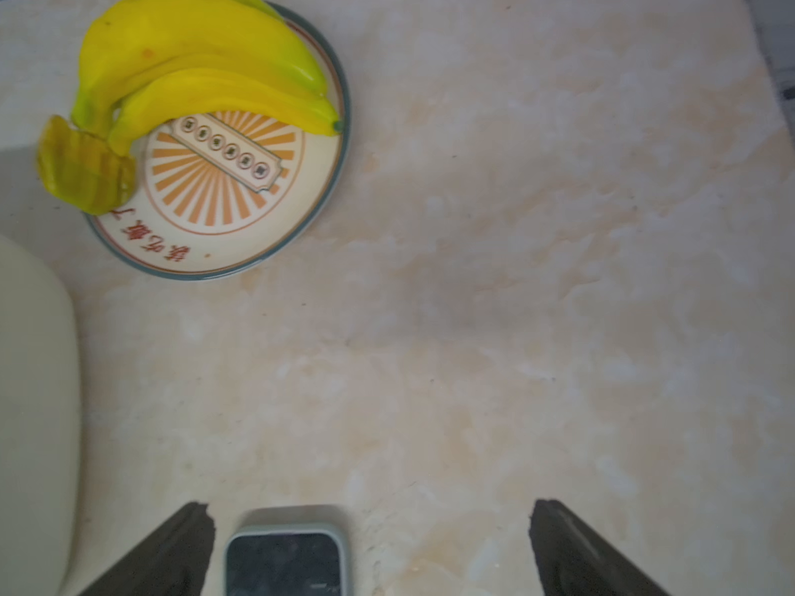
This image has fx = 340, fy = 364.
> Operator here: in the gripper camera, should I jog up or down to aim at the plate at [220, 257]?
up
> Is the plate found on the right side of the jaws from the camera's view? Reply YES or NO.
NO.
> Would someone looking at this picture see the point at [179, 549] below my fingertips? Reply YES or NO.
YES.
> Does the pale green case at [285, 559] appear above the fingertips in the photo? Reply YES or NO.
NO.
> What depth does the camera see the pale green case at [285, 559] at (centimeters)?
19.8
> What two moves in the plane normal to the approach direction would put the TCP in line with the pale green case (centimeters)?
5.3 to the left / 12.4 down
